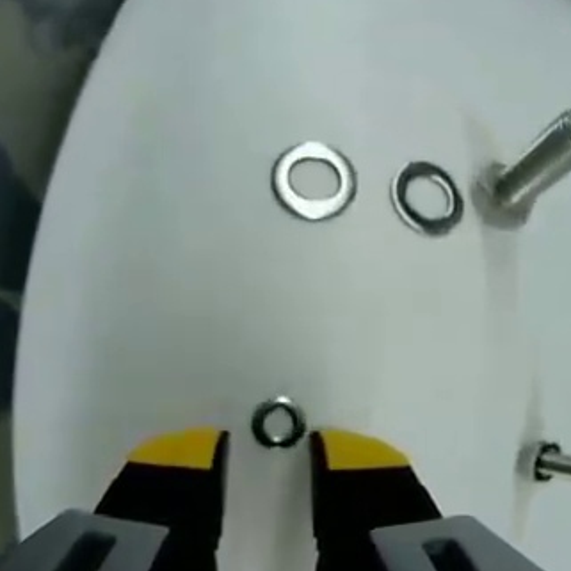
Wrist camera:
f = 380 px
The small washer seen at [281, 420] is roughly 0.019 m across.
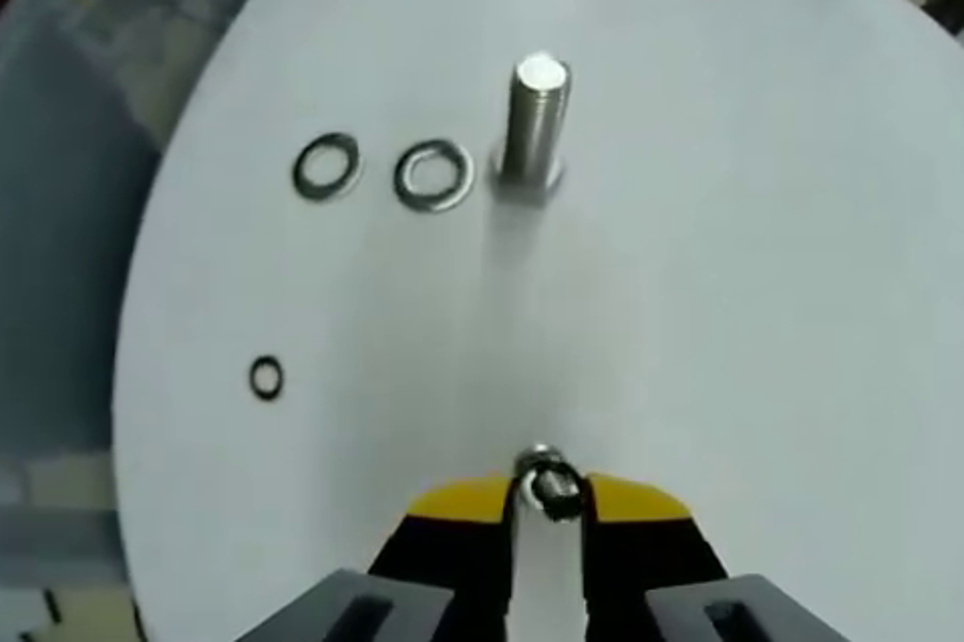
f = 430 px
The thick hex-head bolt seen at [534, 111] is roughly 0.018 m across.
